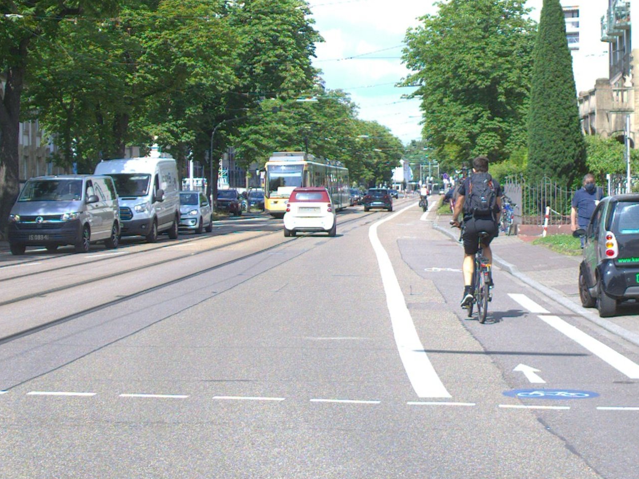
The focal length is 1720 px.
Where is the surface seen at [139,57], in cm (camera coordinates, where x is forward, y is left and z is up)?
(7094, 741, 746)

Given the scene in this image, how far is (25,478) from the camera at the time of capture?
899cm

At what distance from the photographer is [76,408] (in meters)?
11.9

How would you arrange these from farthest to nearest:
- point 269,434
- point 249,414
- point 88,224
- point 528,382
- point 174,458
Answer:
point 88,224
point 528,382
point 249,414
point 269,434
point 174,458

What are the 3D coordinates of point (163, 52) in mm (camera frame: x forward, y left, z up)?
(69394, 6314, 7508)

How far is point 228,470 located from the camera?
30.6 feet

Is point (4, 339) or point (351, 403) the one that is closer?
point (351, 403)

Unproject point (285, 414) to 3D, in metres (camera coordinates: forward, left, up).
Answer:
(11.56, 0.23, -1.17)

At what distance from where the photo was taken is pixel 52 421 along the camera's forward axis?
11.3 meters

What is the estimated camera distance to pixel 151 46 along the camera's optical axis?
6941cm

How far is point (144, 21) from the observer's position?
71069 millimetres

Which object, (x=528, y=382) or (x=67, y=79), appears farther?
(x=67, y=79)

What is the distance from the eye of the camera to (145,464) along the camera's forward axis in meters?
9.65

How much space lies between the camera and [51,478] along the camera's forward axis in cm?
905

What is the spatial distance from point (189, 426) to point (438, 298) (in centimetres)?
1331

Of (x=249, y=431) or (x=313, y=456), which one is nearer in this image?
(x=313, y=456)

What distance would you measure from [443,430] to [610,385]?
10.2ft

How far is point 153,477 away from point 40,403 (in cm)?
332

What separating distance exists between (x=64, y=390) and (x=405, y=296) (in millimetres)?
11648

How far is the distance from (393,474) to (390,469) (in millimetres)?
44

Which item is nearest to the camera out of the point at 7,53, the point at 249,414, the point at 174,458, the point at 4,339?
the point at 174,458

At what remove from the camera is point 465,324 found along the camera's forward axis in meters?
19.6

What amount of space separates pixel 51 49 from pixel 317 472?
149 ft
